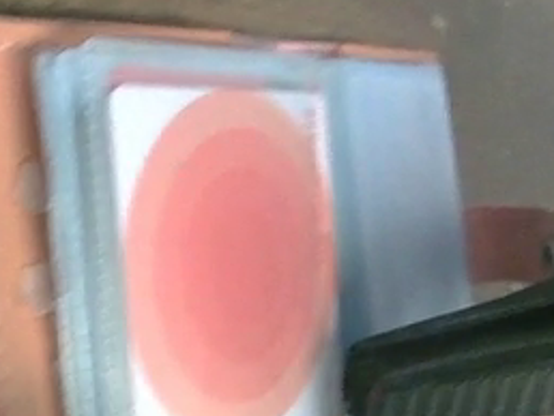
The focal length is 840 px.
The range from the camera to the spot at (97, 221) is 4.2 inches.
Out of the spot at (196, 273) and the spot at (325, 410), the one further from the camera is the spot at (325, 410).
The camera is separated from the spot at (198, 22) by 5.7 inches.
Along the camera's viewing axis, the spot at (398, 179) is 7.2 inches out.
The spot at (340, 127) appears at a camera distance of 6.3 inches.
